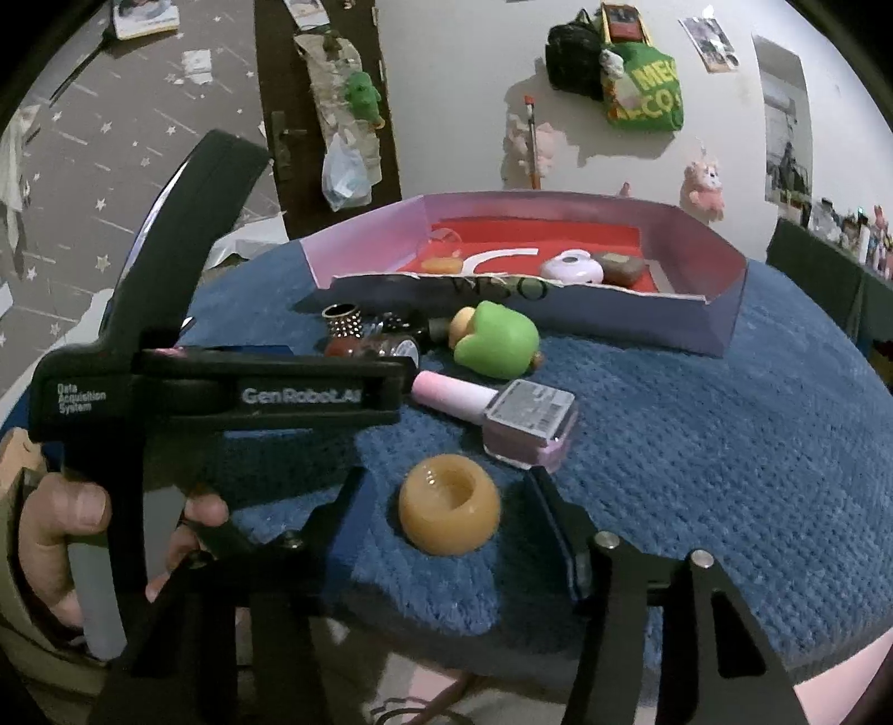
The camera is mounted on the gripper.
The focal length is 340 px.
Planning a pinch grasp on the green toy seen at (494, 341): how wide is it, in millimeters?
36
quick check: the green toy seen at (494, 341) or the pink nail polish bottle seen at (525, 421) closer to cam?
pink nail polish bottle
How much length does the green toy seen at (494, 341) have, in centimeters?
5.1
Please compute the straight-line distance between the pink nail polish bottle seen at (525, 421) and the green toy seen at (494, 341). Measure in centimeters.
5.2
